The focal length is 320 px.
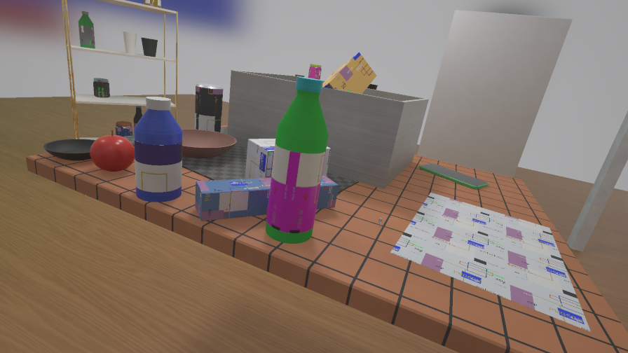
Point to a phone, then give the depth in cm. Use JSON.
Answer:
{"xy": [454, 176], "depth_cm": 78.1}

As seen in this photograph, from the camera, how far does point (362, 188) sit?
621 mm

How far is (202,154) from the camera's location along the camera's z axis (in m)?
0.608

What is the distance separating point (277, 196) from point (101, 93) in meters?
1.942

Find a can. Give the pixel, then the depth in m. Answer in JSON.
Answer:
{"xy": [208, 107], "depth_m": 0.795}

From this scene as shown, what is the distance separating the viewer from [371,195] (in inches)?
23.34

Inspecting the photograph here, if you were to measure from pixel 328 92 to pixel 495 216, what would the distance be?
1.279 ft

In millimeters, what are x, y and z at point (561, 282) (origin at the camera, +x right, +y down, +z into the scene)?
(312, 134, 403)

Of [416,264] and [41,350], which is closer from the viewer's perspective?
[416,264]

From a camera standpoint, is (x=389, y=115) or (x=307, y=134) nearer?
(x=307, y=134)

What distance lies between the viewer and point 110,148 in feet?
1.614

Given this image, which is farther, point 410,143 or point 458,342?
point 410,143

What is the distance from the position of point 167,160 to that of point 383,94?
62.2 centimetres

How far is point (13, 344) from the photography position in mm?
932

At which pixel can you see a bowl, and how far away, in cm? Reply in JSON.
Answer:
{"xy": [70, 148], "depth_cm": 57.2}

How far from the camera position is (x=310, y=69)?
2.146 meters

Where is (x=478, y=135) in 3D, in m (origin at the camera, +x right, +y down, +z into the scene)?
(0.997, -0.249, 1.939)

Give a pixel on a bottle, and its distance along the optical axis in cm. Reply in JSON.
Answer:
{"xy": [298, 166], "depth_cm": 36.1}

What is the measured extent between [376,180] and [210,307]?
0.885 metres

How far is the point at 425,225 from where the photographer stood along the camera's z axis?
50.3cm

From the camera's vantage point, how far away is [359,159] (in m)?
0.637
